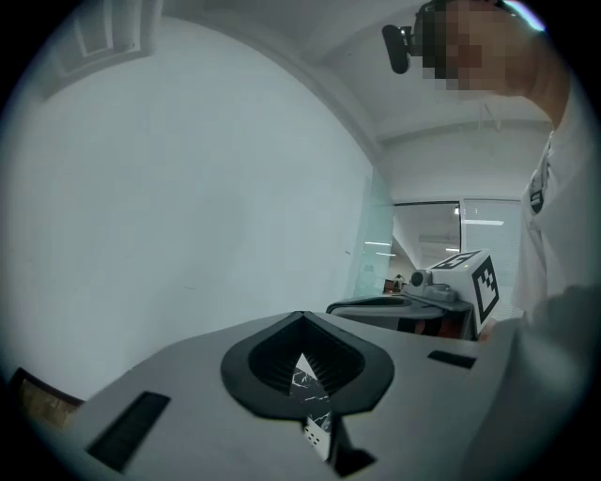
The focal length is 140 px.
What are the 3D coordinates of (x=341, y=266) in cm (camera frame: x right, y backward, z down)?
(32.8, -110.6, 19.8)

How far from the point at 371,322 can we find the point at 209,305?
0.657 meters

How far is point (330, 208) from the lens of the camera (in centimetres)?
98.9

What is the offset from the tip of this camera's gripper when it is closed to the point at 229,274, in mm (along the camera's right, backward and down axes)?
(-326, -477, 95)

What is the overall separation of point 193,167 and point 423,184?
232.1 cm

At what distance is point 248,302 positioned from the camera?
0.644 metres

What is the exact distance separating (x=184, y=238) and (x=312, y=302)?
82.6cm

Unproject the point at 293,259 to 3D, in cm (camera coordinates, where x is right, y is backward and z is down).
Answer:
(-4.1, -80.7, 10.4)

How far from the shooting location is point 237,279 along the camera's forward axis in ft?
2.000

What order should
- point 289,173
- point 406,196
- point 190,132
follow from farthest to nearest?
point 406,196
point 289,173
point 190,132

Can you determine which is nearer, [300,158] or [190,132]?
[190,132]

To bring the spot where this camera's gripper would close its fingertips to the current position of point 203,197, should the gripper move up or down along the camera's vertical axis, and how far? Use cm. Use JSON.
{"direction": "up", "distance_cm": 23.5}

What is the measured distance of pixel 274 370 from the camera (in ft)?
0.227

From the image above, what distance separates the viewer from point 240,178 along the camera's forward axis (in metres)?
0.593

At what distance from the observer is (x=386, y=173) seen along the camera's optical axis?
187.2 centimetres

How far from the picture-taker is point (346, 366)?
0.058m

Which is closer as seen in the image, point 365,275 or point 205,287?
point 205,287

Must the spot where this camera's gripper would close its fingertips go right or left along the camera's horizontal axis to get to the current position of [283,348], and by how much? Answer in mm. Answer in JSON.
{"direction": "left", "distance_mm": 19}

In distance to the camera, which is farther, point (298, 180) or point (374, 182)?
point (374, 182)

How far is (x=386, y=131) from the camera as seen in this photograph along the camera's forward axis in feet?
5.428

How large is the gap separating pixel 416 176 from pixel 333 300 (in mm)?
1966

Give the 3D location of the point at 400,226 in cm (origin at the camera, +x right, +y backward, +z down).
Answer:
(209.7, -260.5, -31.5)

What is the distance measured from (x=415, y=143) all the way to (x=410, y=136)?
0.412ft

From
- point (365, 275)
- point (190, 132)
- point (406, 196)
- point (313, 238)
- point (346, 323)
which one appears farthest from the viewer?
point (406, 196)

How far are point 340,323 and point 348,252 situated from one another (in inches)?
45.09

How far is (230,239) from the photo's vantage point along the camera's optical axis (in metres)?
0.587

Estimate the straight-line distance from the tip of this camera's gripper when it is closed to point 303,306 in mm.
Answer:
849
